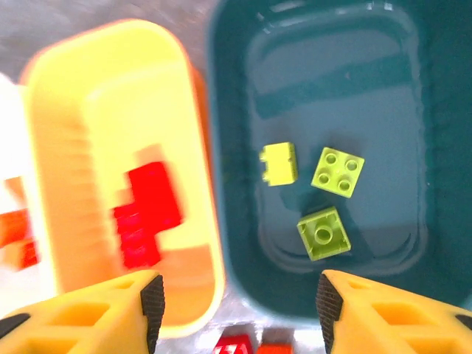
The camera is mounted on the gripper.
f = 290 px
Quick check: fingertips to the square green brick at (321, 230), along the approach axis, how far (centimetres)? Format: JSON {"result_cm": 12}
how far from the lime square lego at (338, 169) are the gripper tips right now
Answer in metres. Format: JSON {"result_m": 0.16}
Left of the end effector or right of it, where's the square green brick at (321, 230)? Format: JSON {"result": "right"}
